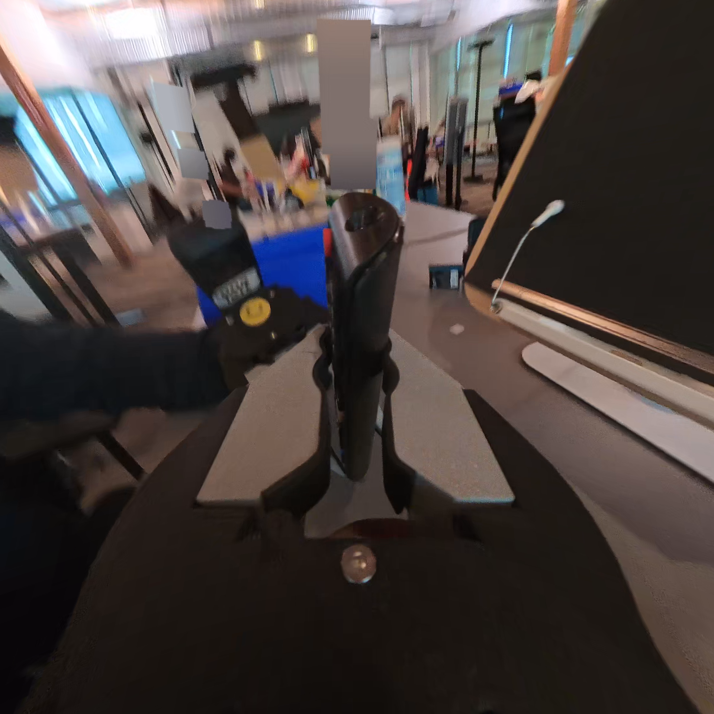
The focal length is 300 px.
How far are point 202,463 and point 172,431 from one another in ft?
1.11

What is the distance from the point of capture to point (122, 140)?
4797 millimetres

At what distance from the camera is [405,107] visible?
408.9 centimetres

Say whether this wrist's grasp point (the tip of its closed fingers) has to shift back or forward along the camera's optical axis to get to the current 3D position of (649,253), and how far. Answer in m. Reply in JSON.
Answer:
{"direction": "forward", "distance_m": 0.041}

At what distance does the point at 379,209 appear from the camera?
8.7cm

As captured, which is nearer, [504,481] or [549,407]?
[504,481]

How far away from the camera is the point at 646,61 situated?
0.21 metres

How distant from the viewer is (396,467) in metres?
0.07

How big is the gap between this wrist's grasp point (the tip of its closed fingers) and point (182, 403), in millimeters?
302

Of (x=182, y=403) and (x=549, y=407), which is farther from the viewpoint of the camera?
(x=182, y=403)

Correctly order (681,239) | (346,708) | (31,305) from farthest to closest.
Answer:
(31,305) → (681,239) → (346,708)

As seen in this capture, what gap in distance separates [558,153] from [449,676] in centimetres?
33.9

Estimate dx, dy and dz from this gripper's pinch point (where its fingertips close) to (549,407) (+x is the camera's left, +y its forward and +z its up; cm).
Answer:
(-18.2, 13.1, -6.2)

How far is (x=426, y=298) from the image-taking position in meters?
0.51

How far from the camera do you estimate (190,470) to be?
68 mm

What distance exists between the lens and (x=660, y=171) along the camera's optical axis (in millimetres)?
194

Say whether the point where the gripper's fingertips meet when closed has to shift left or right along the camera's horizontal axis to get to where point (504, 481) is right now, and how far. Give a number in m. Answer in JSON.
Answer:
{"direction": "right", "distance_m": 0.034}

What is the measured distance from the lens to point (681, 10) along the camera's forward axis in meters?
0.20

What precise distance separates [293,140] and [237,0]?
240.5cm

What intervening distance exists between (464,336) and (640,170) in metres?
0.23

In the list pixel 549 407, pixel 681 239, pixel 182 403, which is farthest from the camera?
pixel 182 403

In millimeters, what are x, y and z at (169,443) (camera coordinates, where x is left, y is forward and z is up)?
(214, 341, -98)

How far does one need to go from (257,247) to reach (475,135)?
5934mm

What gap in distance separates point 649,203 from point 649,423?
17.1cm

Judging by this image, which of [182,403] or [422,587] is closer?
[422,587]

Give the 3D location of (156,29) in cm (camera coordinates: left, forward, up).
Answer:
(300.1, 449.0, 491.3)

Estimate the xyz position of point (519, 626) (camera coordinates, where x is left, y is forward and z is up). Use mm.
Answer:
(-23, 43, -39)
